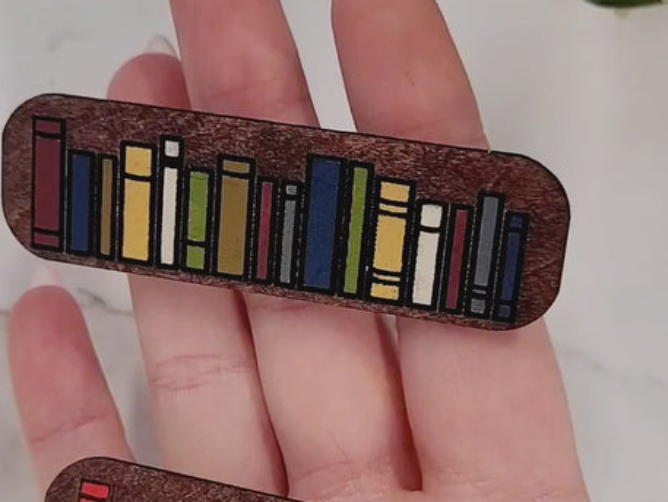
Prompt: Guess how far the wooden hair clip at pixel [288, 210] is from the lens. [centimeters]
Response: 28.0 centimeters

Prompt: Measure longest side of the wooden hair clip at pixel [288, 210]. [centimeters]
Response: 7.4 centimeters

